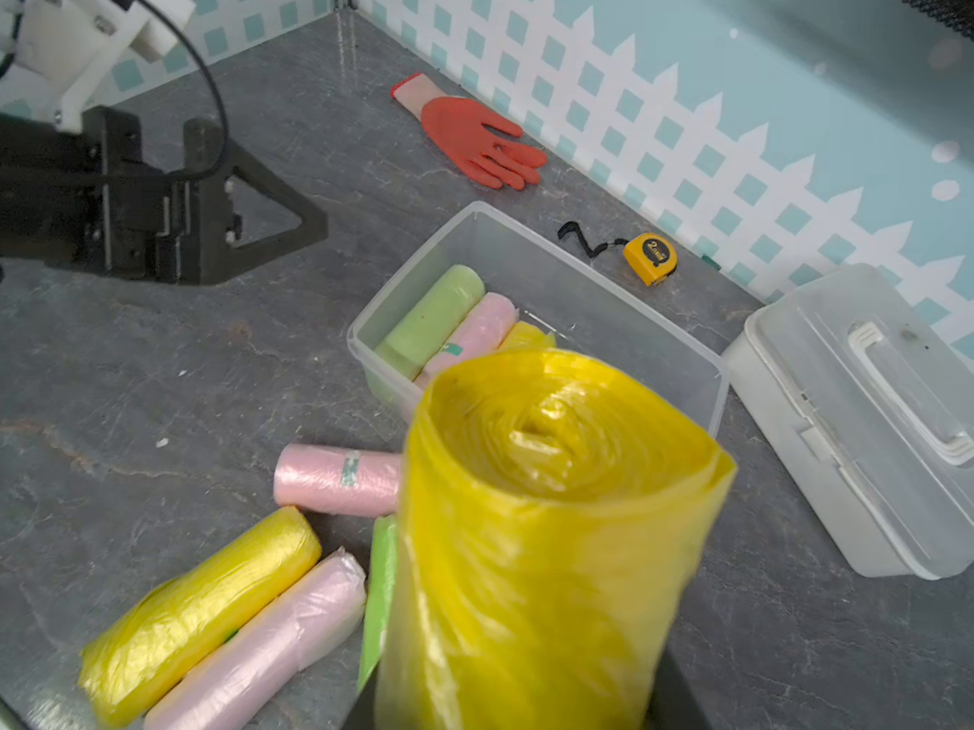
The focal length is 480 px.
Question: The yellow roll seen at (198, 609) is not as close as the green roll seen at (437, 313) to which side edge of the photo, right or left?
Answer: right

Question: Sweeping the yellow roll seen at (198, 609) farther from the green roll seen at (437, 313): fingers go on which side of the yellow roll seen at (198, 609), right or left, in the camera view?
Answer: right

